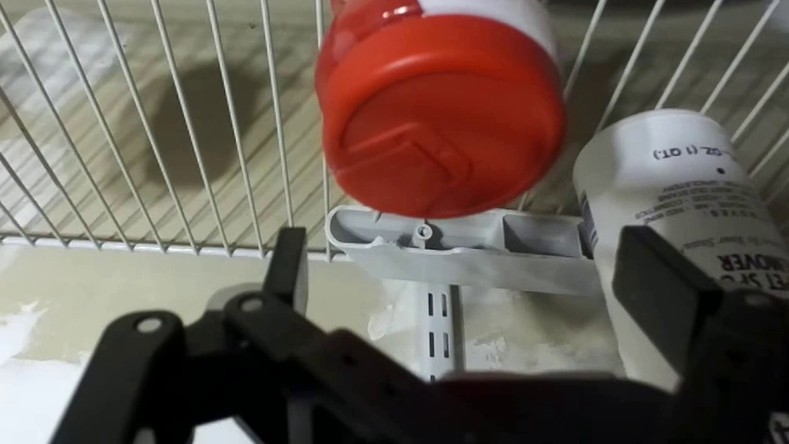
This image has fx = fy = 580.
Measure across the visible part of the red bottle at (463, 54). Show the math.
Physical span ≈ 5.8 cm
Edge pixels: (320, 54), (554, 54)
Apparent span = 554 - 320 = 234 px
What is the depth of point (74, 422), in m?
0.084
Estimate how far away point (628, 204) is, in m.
0.272
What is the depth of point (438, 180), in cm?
15.6
